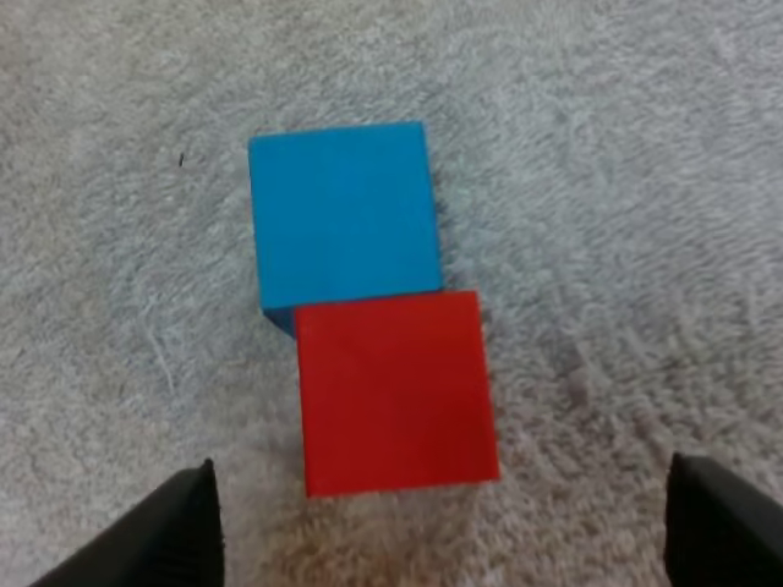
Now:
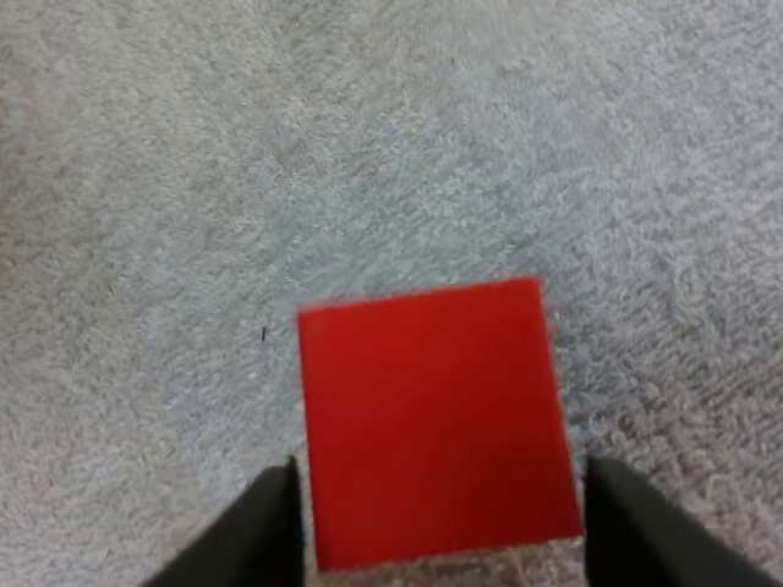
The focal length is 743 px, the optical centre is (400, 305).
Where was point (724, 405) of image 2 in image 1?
[605, 245]
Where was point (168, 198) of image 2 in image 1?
[97, 29]
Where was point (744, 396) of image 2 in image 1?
[624, 238]
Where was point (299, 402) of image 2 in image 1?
[213, 227]
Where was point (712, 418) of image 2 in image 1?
[593, 256]
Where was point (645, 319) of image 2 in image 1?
[541, 167]
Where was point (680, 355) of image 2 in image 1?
[570, 199]
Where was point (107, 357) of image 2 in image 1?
[28, 175]
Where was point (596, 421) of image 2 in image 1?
[486, 254]
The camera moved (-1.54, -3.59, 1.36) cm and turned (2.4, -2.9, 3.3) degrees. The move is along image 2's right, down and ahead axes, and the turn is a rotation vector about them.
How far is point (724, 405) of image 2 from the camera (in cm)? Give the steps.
Same point in image 1: (605, 245)
Lens distortion: small
Corrected for the turn = (605, 245) rotated by (-2.4, 2.9, -3.3) degrees = (642, 263)
Parallax in y = 263 - 405 = -142 px
Pixels from centre = 263 - 305 = -42 px
Depth = (focal length · move down - pixels from centre · move ahead) / parallax = (743 · (-3.59) - (-42) · 1.36) / (-142) = (-2667.37 - (-57.12)) / (-142) = -2610.25 / (-142) = 18.4 cm
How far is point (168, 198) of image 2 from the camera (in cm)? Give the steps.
Same point in image 1: (97, 29)
Lens distortion: small
Corrected for the turn = (97, 29) rotated by (-2.4, 2.9, -3.3) degrees = (130, 85)
Parallax in y = 85 - 198 = -113 px
Pixels from centre = 85 - 305 = -220 px
Depth = (focal length · move down - pixels from centre · move ahead) / parallax = (743 · (-3.59) - (-220) · 1.36) / (-113) = (-2667.37 - (-299.2)) / (-113) = -2368.17 / (-113) = 21.0 cm
